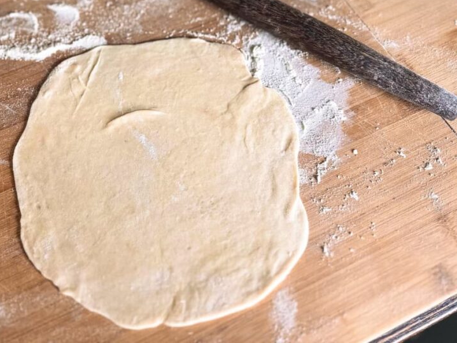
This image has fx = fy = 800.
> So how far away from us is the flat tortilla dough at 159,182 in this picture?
56.4 cm
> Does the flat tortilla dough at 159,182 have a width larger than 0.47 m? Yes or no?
no
